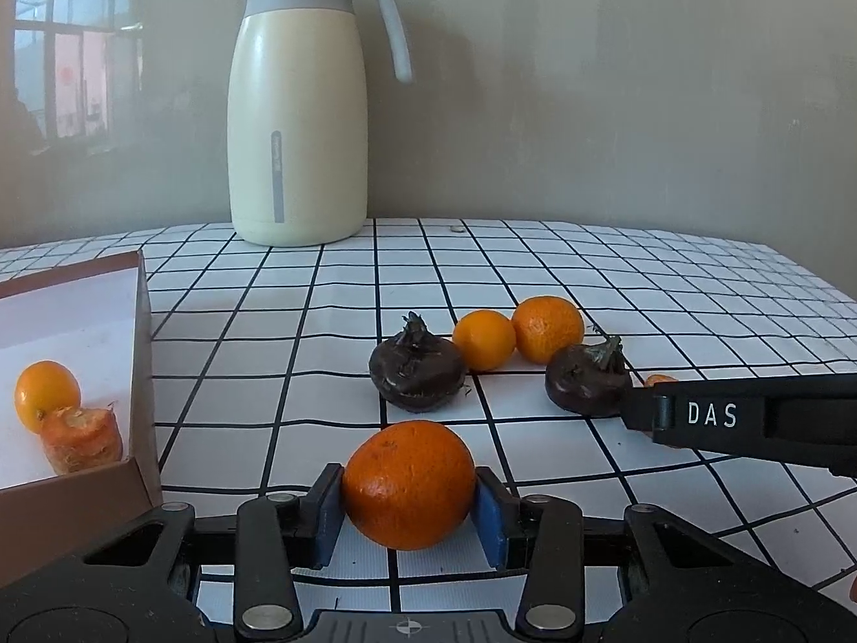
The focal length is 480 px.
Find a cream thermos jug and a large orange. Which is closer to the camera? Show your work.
Cream thermos jug: pixel (296, 105), depth ≈ 35.4 cm
Large orange: pixel (408, 485), depth ≈ 12.5 cm
Comparison: 12.5 < 35.4
Closer: large orange
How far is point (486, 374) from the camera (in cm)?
24.6
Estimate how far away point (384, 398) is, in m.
0.216
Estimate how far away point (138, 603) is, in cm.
5.7
